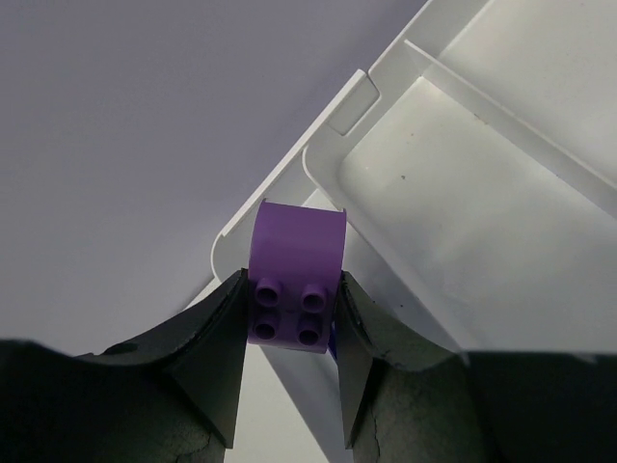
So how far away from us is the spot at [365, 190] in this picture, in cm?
Approximately 21.8 centimeters

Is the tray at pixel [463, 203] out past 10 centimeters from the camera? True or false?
True

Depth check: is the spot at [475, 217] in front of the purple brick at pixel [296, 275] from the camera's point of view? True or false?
False

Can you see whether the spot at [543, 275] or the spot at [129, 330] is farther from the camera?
The spot at [129, 330]

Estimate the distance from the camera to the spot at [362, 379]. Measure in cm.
Approximately 7.0 centimeters

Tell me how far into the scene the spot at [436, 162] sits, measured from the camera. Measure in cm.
Approximately 19.8 centimeters

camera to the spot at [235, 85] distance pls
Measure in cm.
Approximately 17.4 centimeters

